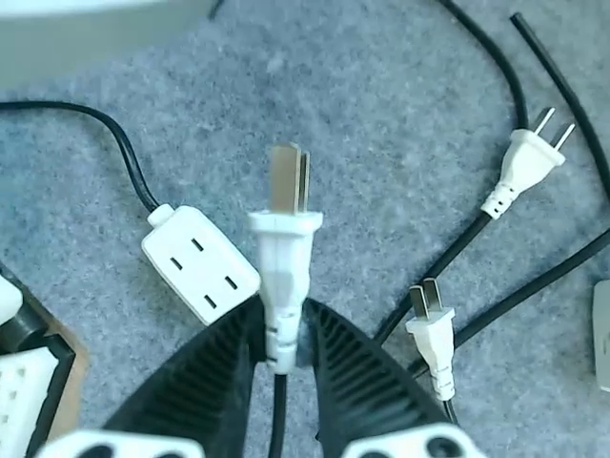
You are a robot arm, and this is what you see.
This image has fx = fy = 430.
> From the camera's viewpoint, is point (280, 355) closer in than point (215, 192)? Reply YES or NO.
YES
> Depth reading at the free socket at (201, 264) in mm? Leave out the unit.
183
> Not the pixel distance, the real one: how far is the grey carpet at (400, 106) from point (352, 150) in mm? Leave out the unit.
31
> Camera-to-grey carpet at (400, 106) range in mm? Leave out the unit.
204
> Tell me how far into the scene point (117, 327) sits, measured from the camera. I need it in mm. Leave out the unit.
200
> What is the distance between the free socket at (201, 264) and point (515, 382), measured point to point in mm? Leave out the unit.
151
